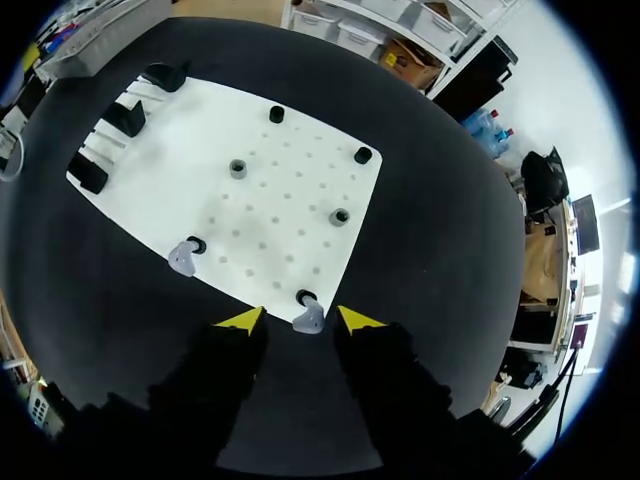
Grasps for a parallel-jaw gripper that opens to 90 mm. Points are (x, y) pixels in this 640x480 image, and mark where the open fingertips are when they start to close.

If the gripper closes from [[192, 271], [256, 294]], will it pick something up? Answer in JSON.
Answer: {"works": false, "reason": "misses"}

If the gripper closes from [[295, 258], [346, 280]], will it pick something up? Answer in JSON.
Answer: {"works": false, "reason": "misses"}

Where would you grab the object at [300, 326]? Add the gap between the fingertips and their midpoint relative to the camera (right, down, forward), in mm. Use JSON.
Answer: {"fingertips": [[278, 297], [330, 318]], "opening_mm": 38, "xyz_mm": [-2, 48, 130]}

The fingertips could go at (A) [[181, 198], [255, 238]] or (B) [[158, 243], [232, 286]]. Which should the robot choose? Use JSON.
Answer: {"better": "B", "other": "misses"}

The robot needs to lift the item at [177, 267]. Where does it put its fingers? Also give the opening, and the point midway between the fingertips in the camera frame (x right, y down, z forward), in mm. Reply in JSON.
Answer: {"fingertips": [[167, 254], [219, 258]], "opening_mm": 37, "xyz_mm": [-73, 15, 121]}

